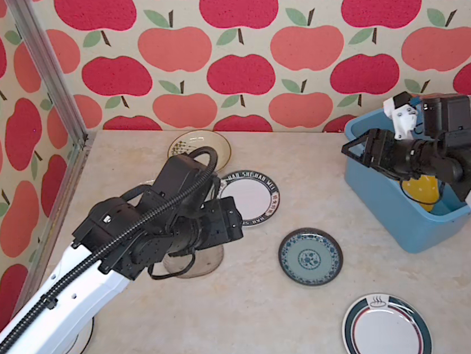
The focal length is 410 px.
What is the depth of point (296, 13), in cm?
99.5
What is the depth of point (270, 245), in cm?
100.2
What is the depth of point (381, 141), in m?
0.684
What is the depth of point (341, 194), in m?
1.098
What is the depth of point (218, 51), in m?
1.065
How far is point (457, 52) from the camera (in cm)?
106.5
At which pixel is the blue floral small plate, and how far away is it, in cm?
(309, 257), 97.6 cm
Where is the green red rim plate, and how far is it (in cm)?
(387, 338), 85.9 cm
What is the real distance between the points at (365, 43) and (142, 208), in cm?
78.5
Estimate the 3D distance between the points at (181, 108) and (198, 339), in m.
0.640
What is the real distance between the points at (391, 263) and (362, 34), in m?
0.565
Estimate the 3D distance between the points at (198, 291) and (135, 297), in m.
0.139
